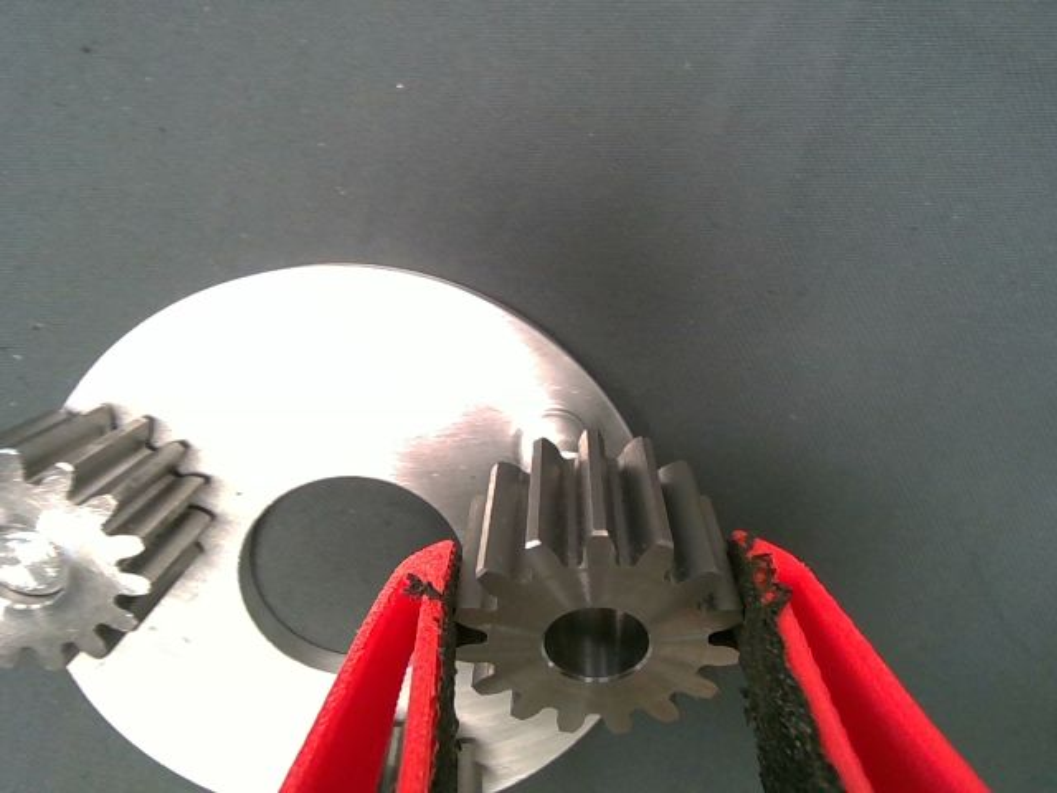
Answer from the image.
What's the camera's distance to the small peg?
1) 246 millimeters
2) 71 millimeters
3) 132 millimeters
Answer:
3) 132 millimeters
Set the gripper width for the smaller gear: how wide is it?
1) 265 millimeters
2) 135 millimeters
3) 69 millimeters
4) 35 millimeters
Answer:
4) 35 millimeters
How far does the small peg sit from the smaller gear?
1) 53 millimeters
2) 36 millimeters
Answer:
1) 53 millimeters
